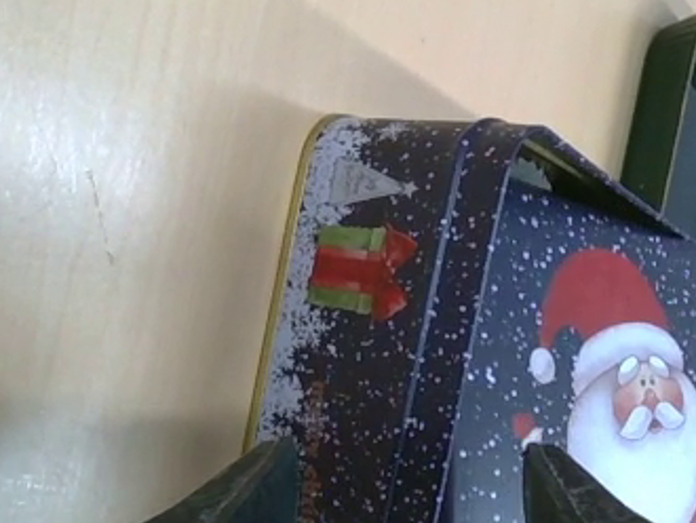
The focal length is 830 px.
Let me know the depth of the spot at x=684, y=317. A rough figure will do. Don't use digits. twenty-four centimetres
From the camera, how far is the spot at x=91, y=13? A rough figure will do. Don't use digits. sixteen centimetres
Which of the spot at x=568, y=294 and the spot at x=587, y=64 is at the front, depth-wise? the spot at x=568, y=294
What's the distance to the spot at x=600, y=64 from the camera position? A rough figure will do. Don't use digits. thirty-one centimetres
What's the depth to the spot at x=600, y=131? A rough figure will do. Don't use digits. thirty-two centimetres
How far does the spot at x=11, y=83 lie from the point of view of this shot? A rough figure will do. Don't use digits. fifteen centimetres
